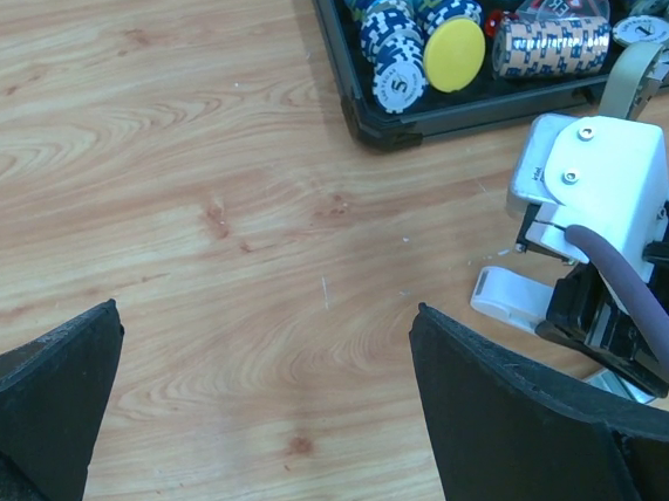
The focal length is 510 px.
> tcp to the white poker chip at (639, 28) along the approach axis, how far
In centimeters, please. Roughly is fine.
approximately 29 centimeters
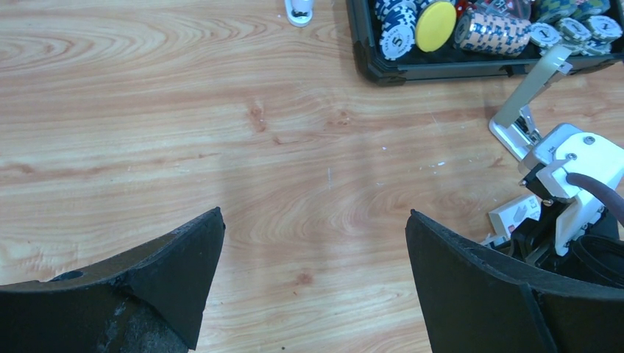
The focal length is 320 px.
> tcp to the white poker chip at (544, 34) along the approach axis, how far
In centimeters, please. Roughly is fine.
approximately 28 centimeters
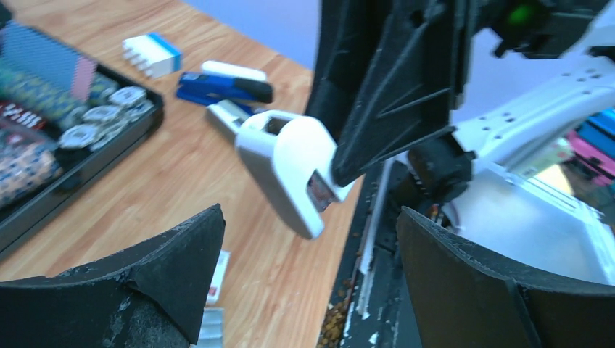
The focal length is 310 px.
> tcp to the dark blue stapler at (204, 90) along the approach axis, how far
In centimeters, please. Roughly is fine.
approximately 33 centimeters
